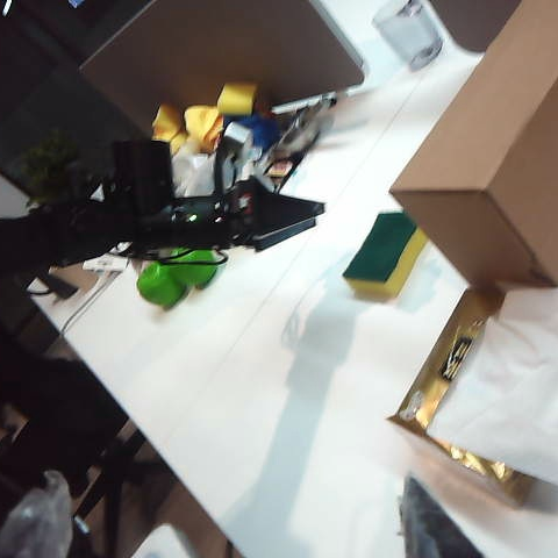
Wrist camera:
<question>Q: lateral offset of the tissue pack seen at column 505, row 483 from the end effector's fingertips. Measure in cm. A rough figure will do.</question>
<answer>right by 14 cm</answer>
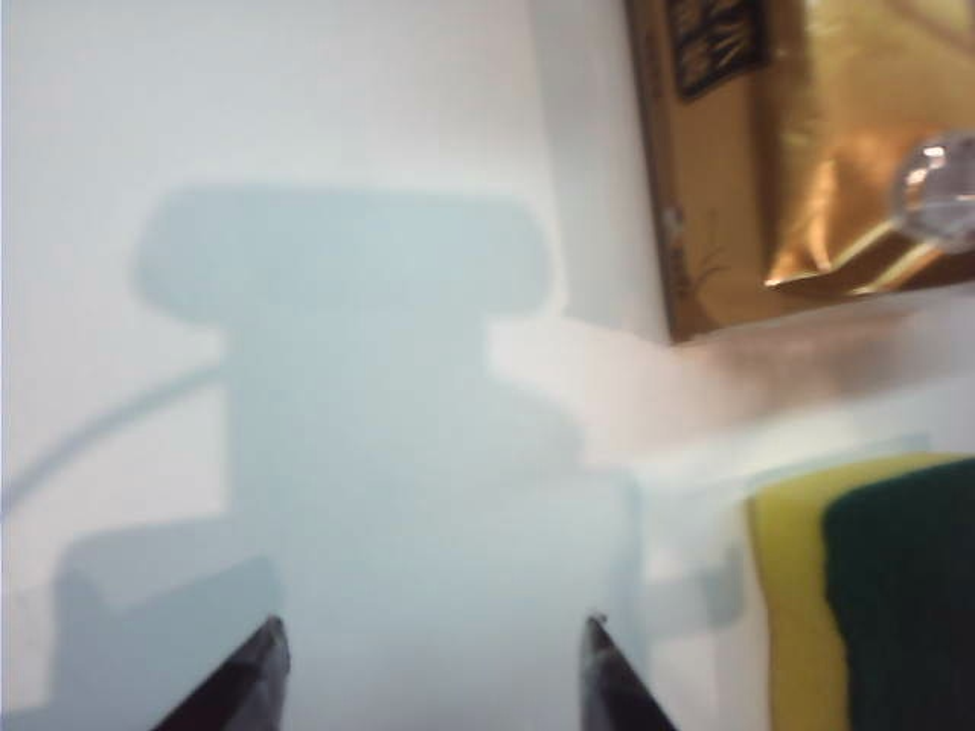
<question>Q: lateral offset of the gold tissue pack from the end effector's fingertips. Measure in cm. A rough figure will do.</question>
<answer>right by 7 cm</answer>
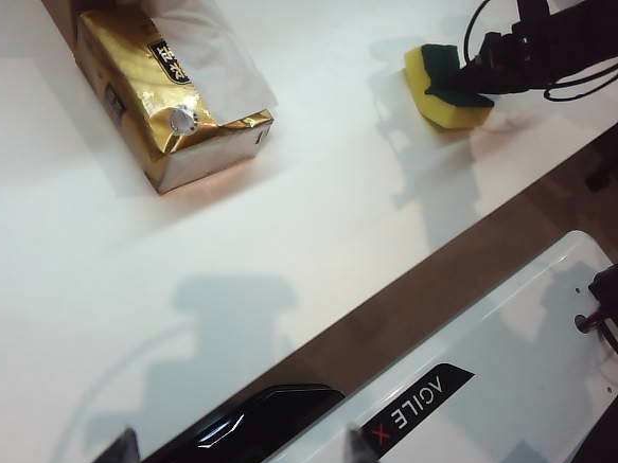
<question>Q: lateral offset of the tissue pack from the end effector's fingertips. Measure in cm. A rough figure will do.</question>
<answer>left by 9 cm</answer>
